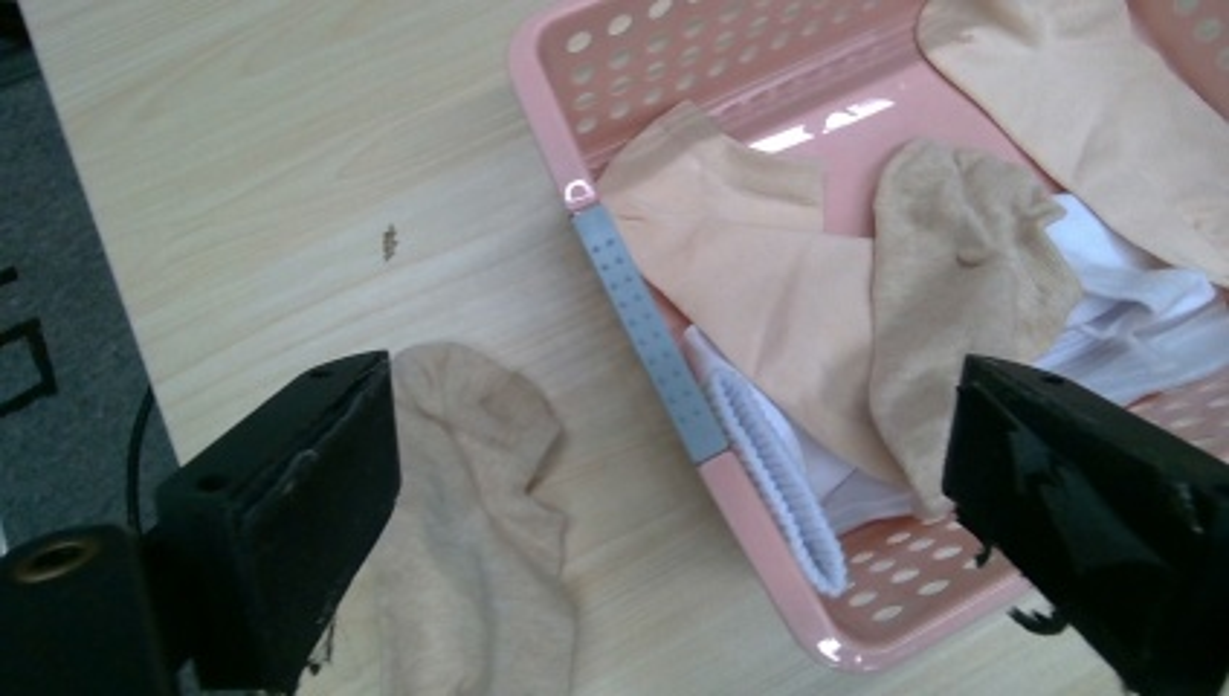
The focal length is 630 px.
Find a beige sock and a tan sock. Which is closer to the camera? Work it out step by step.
Beige sock: pixel (975, 279), depth ≈ 22.8 cm
Tan sock: pixel (714, 204), depth ≈ 26.4 cm
Depths: 22.8 < 26.4
Closer: beige sock
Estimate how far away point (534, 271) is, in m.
0.267
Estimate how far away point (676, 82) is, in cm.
25.6
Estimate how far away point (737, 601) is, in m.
0.241
